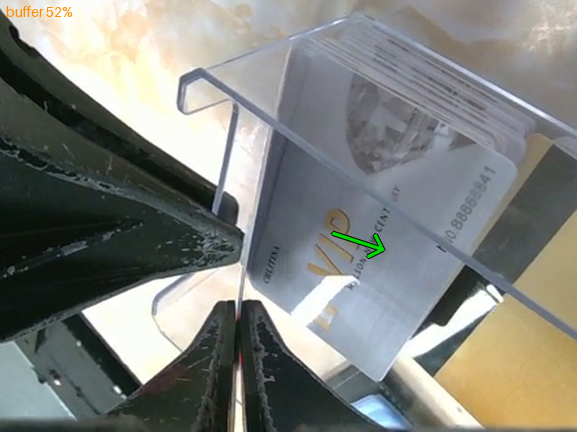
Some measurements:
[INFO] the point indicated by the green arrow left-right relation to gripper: Right
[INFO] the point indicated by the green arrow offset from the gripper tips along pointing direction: 0.9cm
